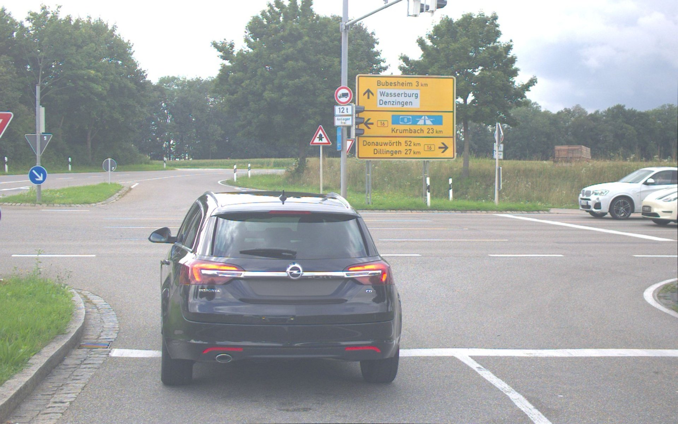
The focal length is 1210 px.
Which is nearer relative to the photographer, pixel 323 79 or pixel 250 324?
pixel 250 324

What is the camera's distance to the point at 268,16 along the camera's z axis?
71499 mm

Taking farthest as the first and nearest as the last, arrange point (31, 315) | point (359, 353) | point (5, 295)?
point (5, 295) → point (31, 315) → point (359, 353)

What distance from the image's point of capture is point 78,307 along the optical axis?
1274 cm

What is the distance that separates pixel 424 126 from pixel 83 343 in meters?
30.1

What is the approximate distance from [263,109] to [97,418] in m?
61.1

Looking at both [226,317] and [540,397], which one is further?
[540,397]

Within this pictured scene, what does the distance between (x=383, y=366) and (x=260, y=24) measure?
64.0m

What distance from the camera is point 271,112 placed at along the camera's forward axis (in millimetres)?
68763

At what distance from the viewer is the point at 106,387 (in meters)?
9.03

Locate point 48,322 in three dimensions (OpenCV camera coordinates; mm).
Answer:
(-2569, 1020, 10790)

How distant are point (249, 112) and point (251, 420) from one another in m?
64.4

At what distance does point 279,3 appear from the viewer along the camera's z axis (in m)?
71.2

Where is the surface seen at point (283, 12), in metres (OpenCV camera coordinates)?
(-3.10, -11.27, 70.51)

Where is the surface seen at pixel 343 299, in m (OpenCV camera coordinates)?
(0.05, 0.63, 8.37)

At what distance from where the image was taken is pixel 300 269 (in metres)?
8.39

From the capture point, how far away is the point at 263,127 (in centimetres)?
6870

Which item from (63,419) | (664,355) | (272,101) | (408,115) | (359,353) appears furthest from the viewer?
(272,101)

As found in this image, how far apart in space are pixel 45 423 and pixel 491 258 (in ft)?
51.9

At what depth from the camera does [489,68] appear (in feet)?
184

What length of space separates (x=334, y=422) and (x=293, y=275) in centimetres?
105

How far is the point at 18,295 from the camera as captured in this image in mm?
13300

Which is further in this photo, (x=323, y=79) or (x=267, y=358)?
(x=323, y=79)
